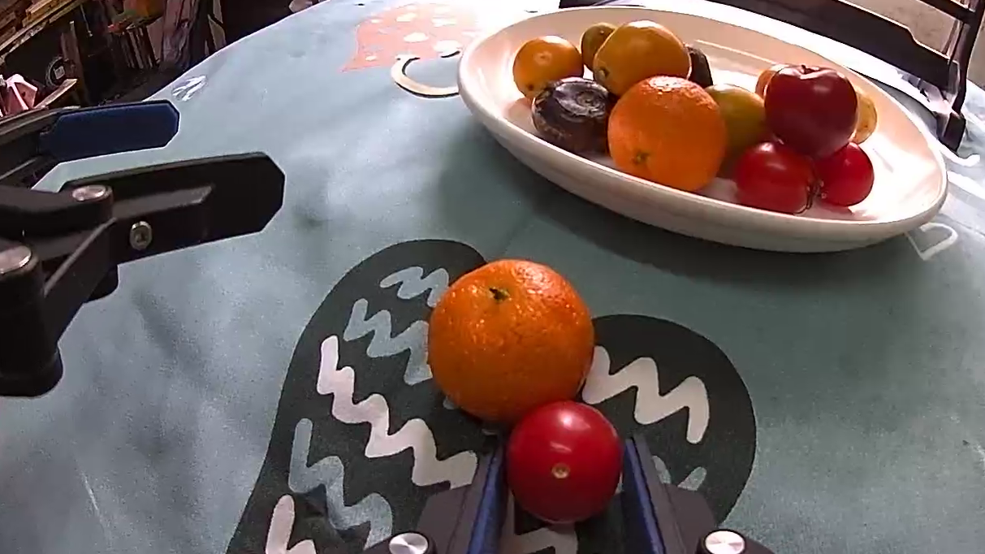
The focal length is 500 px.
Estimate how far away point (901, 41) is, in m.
0.31
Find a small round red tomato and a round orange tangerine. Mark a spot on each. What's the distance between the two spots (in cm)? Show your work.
Small round red tomato: pixel (565, 463), depth ≈ 10.3 cm
Round orange tangerine: pixel (510, 337), depth ≈ 11.7 cm
Offset in the image plane ≈ 2.9 cm
Depth offset = 11.7 − 10.3 = 1.4 cm
Distance = √(offset in the image plane² + depth offset²) = √(2.9² + 1.4²) = 3.2 cm
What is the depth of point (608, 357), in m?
0.15
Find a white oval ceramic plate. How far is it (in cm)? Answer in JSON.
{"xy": [703, 214], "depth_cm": 14.4}
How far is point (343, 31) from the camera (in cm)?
31.4
